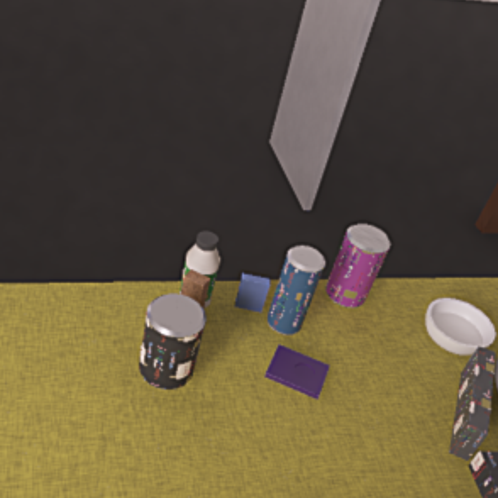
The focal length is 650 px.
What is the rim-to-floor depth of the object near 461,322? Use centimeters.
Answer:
2.1
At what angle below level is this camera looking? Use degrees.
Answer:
38
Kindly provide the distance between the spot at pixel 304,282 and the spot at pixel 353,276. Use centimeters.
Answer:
13.3
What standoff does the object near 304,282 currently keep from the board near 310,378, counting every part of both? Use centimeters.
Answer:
2.6
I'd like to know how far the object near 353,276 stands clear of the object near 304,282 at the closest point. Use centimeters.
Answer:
7.7
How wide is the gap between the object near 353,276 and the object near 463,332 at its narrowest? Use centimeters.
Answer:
9.2
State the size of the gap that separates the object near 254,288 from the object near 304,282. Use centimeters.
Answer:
1.1
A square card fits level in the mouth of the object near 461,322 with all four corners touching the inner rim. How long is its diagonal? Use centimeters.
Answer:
9.5
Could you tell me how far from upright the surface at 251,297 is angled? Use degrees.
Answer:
0
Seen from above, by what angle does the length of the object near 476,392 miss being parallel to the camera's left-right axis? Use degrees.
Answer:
69
